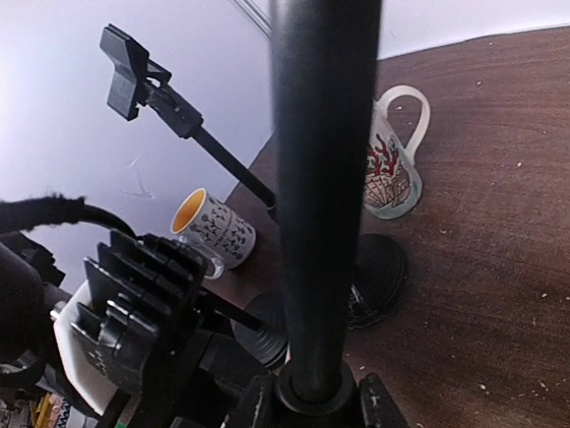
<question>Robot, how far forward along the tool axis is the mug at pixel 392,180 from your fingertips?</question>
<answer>27.7 cm</answer>
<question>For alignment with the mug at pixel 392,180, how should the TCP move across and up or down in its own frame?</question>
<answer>8.4 cm to the right; 3.4 cm down</answer>
